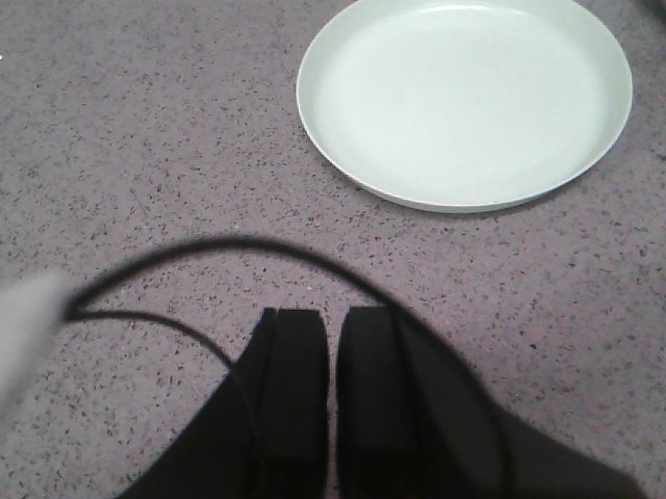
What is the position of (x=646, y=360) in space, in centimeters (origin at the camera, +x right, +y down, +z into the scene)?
(13.3, 5.7, 21.8)

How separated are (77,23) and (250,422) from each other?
419mm

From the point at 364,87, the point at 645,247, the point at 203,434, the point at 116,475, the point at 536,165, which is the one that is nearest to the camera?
the point at 203,434

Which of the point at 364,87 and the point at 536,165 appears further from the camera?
the point at 364,87

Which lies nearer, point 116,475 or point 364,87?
point 116,475

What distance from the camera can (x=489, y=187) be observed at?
0.270 meters

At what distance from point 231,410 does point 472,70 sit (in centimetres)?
29.1

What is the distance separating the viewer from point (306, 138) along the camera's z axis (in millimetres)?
309

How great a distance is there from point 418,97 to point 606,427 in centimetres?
20.0

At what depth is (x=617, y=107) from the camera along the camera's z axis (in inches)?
10.74

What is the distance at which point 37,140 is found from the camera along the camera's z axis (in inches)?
13.16

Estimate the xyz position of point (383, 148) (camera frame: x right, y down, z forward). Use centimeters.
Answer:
(2.9, -4.5, 29.5)

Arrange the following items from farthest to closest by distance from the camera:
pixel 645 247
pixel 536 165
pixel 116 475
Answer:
pixel 536 165 → pixel 645 247 → pixel 116 475

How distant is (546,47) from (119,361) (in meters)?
0.302

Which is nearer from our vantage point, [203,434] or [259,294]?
[203,434]

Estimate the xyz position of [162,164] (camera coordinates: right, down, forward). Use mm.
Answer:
(-104, -37, 311)

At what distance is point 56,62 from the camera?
376mm

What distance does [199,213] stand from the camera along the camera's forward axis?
0.287 meters

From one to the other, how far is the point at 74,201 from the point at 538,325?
26.2 cm

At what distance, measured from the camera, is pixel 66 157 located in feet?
1.060

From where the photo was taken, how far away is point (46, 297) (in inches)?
10.62

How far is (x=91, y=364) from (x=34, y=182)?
5.24 inches

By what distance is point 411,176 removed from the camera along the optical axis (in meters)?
0.281
